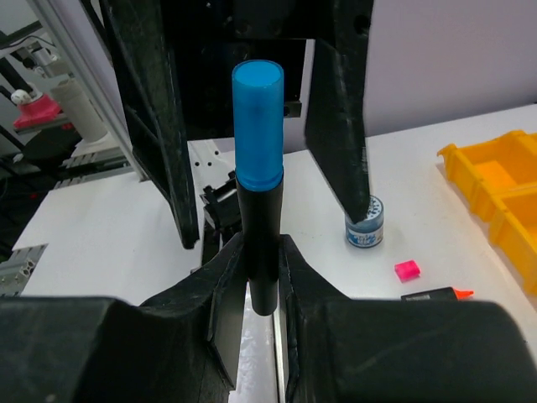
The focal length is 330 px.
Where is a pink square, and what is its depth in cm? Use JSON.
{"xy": [407, 270], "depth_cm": 51.4}
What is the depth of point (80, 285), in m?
0.636
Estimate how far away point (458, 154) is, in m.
0.581
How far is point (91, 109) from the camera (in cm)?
102.9
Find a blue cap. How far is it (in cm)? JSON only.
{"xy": [258, 79], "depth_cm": 9.2}
